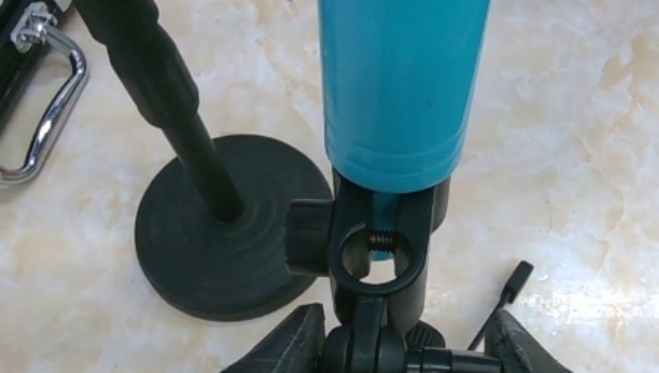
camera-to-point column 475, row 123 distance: 15.0 in
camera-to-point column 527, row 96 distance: 15.1 in
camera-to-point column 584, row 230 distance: 13.2 in
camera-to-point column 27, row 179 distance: 15.5 in
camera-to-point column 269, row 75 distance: 16.4 in
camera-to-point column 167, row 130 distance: 10.7 in
